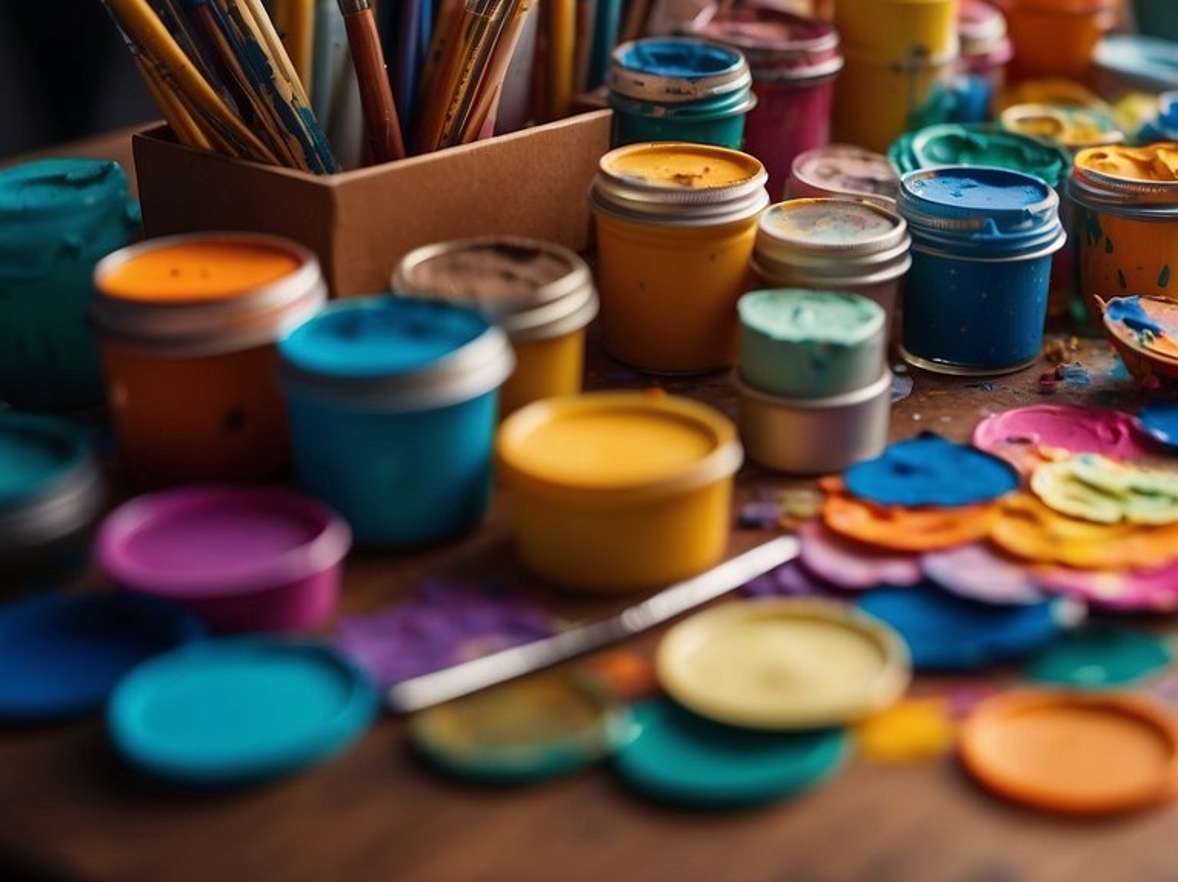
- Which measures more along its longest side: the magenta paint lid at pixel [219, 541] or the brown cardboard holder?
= brown cardboard holder
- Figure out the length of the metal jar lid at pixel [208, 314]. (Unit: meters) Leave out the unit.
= 0.049
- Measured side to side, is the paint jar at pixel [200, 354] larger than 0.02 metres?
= yes
